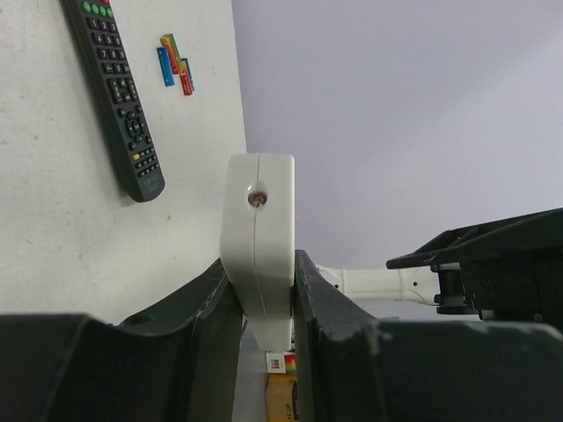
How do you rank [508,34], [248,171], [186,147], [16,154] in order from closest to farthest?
1. [248,171]
2. [16,154]
3. [186,147]
4. [508,34]

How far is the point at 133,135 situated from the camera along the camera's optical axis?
0.970ft

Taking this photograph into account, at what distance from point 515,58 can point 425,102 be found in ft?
0.650

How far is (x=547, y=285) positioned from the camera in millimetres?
210

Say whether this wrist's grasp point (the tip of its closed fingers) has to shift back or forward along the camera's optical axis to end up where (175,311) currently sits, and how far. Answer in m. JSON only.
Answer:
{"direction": "back", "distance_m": 0.070}

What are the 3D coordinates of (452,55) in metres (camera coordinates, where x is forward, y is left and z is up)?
(0.738, -0.373, 0.343)

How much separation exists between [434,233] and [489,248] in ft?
2.133

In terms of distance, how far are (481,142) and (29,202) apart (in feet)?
2.732

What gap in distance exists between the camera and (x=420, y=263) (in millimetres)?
218

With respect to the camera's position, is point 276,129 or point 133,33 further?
point 276,129

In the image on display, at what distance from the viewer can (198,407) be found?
2.83 inches

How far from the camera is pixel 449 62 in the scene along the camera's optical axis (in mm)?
741

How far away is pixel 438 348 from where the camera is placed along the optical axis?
0.032 metres

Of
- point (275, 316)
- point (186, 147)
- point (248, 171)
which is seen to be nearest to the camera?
point (248, 171)

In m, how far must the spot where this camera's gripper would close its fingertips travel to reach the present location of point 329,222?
0.700

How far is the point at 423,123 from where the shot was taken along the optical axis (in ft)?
2.527

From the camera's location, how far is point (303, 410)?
0.269ft

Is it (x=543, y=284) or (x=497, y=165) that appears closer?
(x=543, y=284)

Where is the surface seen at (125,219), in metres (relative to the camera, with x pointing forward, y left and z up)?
(0.316, 0.142, -0.004)

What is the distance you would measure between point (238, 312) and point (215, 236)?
0.436 meters

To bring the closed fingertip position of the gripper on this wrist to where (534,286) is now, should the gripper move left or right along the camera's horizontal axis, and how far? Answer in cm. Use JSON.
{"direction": "right", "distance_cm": 16.6}

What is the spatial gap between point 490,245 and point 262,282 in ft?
0.550

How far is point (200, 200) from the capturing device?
0.500 m

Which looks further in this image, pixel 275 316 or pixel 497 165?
pixel 497 165

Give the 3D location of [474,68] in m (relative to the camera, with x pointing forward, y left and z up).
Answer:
(0.737, -0.420, 0.317)

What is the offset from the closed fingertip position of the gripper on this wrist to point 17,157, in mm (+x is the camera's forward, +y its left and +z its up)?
(59, 155, 52)

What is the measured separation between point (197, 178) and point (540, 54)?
0.758 metres
